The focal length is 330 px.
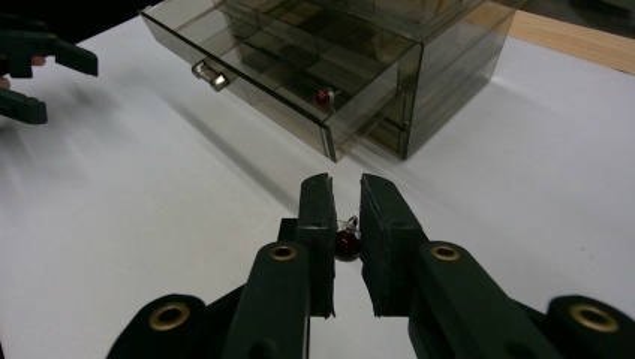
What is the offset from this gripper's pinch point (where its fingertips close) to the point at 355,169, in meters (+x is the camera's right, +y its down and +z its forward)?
(0.023, -0.014, 0.155)

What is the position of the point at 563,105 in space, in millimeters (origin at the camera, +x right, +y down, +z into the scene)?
(216, -65, 282)

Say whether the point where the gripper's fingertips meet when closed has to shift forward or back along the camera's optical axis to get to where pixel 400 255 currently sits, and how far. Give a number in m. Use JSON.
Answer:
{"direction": "back", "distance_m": 0.039}

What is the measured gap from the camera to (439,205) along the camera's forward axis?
0.24 meters

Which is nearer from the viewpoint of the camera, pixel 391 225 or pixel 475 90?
pixel 391 225

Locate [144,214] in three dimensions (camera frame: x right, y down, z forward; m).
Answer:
(-0.140, 0.029, 0.264)

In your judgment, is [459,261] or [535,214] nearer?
[459,261]

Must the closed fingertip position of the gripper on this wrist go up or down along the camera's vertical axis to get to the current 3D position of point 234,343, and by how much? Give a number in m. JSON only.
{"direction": "down", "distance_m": 0.017}

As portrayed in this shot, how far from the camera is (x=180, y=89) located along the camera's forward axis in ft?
1.21

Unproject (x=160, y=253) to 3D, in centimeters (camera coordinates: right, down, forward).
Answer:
(-11.6, 5.5, 24.0)

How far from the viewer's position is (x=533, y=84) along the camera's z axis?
0.30 metres

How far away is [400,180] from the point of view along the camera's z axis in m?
0.26

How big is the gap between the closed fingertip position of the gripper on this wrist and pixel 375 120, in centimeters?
10.1

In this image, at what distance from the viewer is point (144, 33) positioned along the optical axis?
1.514 ft

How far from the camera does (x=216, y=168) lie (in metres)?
0.29

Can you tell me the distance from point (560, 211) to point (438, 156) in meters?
0.09

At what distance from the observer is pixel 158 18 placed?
11.28 inches

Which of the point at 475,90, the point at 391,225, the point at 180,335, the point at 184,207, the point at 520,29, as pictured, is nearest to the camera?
the point at 180,335

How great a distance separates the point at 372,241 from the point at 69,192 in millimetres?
314

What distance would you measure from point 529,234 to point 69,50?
43.9cm

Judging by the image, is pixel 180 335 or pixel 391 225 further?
pixel 391 225

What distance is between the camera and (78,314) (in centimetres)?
21.9

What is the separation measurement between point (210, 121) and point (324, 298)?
28.5 cm

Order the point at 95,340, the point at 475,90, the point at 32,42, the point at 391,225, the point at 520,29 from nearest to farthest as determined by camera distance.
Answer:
the point at 391,225, the point at 95,340, the point at 475,90, the point at 32,42, the point at 520,29

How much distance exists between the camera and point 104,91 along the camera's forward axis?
38.3 centimetres

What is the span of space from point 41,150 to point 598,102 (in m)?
0.53

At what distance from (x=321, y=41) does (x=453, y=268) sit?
0.21 meters
